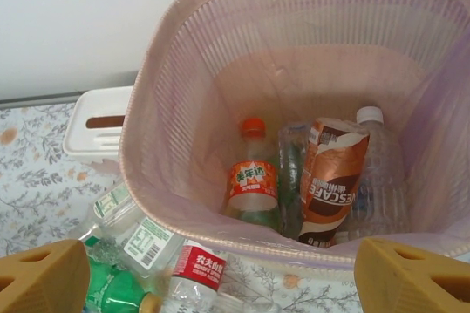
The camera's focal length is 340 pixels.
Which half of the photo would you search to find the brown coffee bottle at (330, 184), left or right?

right

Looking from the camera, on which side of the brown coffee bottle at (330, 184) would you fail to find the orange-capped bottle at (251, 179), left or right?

right

